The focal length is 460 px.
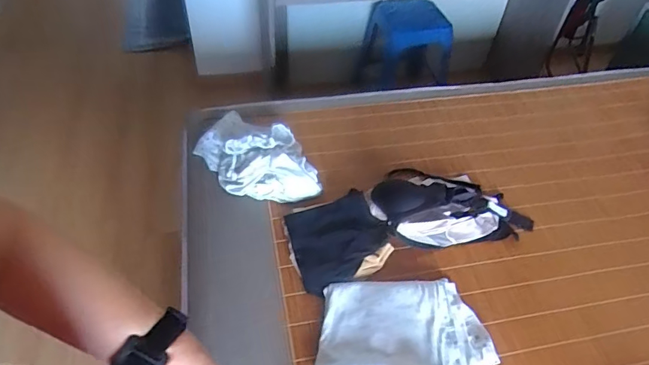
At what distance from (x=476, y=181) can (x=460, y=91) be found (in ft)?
1.149

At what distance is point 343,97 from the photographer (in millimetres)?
1271

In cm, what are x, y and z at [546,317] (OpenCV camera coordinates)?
(41.8, 25.4, 86.3)

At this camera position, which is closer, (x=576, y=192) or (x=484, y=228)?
(x=484, y=228)

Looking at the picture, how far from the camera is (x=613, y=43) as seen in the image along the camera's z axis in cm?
227.4

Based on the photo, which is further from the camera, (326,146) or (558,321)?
(326,146)

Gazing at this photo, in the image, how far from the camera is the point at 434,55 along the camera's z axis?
2.031 metres

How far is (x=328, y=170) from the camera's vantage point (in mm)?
1091

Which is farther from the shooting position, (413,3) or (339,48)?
(339,48)

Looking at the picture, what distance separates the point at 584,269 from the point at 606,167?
36.2cm

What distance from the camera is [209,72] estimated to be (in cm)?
217.4

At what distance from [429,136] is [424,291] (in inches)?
18.68

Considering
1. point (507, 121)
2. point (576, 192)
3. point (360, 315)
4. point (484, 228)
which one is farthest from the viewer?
point (507, 121)

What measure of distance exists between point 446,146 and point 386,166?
6.84 inches

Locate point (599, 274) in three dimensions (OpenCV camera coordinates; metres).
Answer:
(0.560, 0.187, 0.934)

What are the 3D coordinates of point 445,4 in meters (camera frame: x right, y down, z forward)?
(0.470, -0.691, 1.778)

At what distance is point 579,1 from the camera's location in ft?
6.792

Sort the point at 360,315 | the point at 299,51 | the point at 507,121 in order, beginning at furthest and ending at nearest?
the point at 299,51, the point at 507,121, the point at 360,315

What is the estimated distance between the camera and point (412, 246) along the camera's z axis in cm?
92.8

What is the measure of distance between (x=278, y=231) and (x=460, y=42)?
64.09 inches

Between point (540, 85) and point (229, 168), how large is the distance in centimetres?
98.1

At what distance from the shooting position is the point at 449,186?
1022mm

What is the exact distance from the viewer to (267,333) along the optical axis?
2.684 feet
